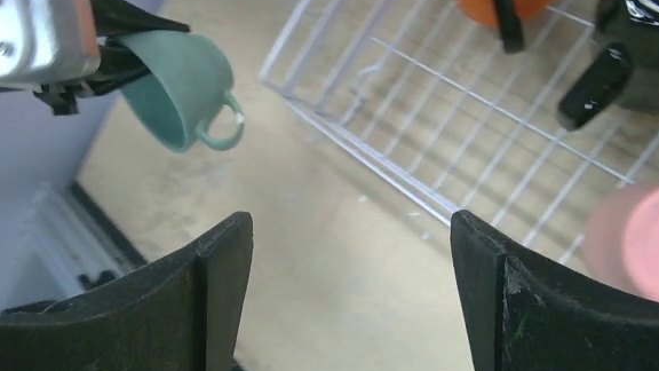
Is the rack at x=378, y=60 sitting left or right of the fingertips?
right

The black mug at x=652, y=65 within 40 centimetres of the fingers' ends? (yes/no)
yes

Let me know if the light blue mug at x=180, y=97 or the pink tumbler is nearer to the fingertips.
the pink tumbler

What is the depth gap between the gripper fingertips and the rack, along the approach direction only, in centimetres? No need to be exact. Don't use digits.
twenty-nine centimetres

